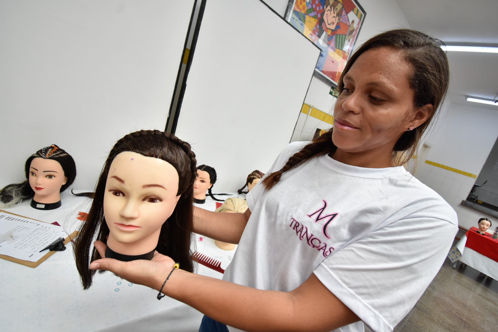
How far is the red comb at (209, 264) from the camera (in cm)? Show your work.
Opposite edges: (191, 255), (224, 269)
Physical span ≈ 21.6 cm
Apparent span = √((224 − 191)² + (269 − 255)²) = 36 px
Focal length ≈ 240 px
Depth = focal length × physical span / apparent span = 240 × 21.6 / 36 = 144.0 cm
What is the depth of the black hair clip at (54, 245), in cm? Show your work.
Opposite edges: (39, 251), (65, 249)
Physical span ≈ 12.4 cm
Apparent span = √((65 − 39)² + (251 − 249)²) = 26 px
Depth = focal length × physical span / apparent span = 240 × 12.4 / 26 = 114.5 cm
